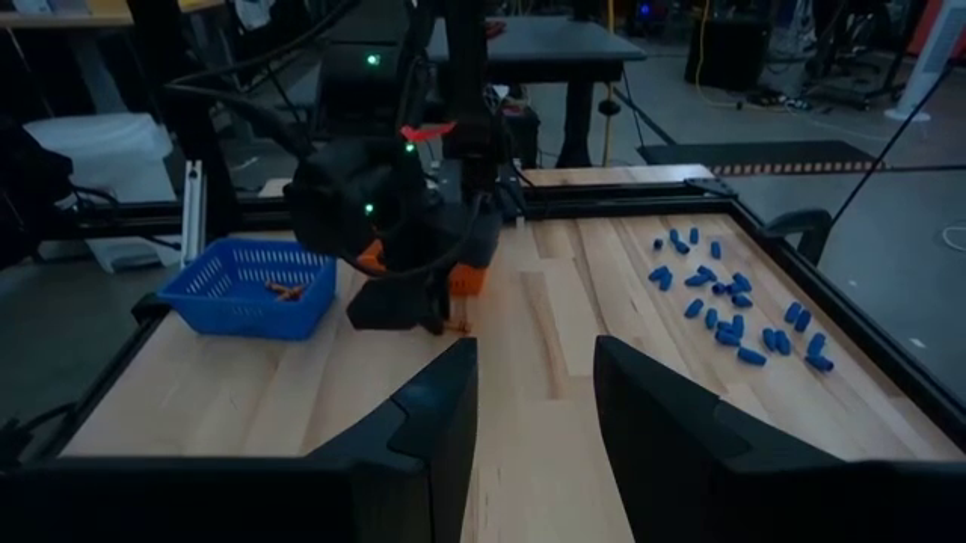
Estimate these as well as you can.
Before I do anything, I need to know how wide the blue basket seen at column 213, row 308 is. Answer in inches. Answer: 6.4 inches
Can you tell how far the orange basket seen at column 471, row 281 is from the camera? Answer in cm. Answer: 55.2 centimeters
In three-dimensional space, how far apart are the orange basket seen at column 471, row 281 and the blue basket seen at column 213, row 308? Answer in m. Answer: 0.263 meters
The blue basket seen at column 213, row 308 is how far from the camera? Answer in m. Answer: 0.480 meters
